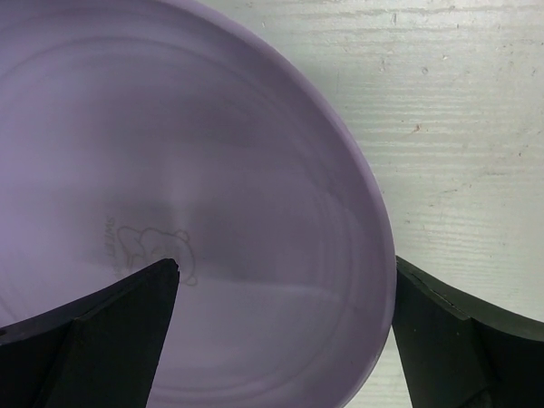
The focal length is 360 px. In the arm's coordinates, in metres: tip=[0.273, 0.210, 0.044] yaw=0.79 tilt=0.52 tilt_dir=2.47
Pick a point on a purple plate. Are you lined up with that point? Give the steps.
Purple plate: at (161, 136)
Spot straight below the gripper: (280, 258)
Offset right in the picture ≈ -0.044 m
Offset up in the picture ≈ 0.052 m
Picture right, in the arm's axes = (cos(yaw), sin(yaw)) = (cos(0.79), sin(0.79)) = (0.704, 0.710)
Picture up, in the arm's axes = (-sin(yaw), cos(yaw)) = (-0.710, 0.704)
Move = offset right · picture right + offset up · picture up = -0.044 · (0.704, 0.710) + 0.052 · (-0.710, 0.704) = (-0.068, 0.005) m
Goal = tip + move = (0.273, 0.210) + (-0.068, 0.005) = (0.205, 0.215) m
Distance to move = √((-0.068)² + 0.005²) = 0.068 m
Lined up (within 0.02 m)? 0.068 ≥ 0.02, so no
